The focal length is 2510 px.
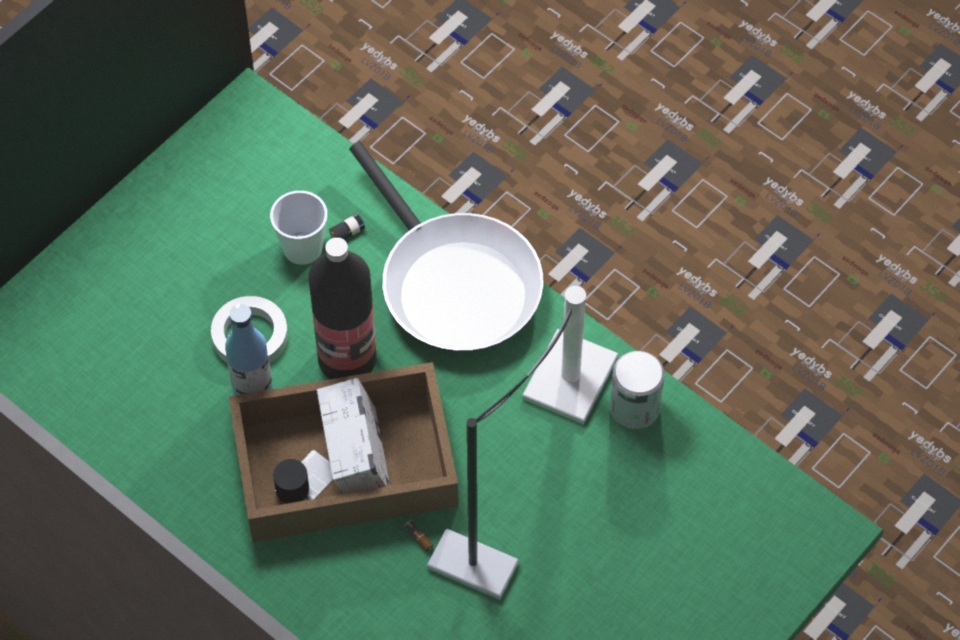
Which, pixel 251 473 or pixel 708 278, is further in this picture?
pixel 708 278

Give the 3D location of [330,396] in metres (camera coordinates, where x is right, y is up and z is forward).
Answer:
(-0.214, -0.110, 3.596)

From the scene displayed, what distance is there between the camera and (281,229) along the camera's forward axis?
12.517 ft

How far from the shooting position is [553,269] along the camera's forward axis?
462.5 centimetres

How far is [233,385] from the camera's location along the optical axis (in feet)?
12.011

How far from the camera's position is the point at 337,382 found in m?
3.639

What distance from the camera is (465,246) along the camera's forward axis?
3.841 m

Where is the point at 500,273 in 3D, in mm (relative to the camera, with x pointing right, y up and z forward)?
(31, 71, 3816)

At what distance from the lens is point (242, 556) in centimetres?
358.2

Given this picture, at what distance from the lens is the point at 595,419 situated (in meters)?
3.693

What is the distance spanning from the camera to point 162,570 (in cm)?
333.0

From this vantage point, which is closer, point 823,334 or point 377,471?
point 377,471

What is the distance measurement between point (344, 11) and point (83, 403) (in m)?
1.456

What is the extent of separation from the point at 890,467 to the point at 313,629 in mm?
1320

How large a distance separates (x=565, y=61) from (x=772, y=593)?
5.265 feet

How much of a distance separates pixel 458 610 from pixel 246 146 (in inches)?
33.86

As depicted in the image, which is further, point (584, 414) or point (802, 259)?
point (802, 259)
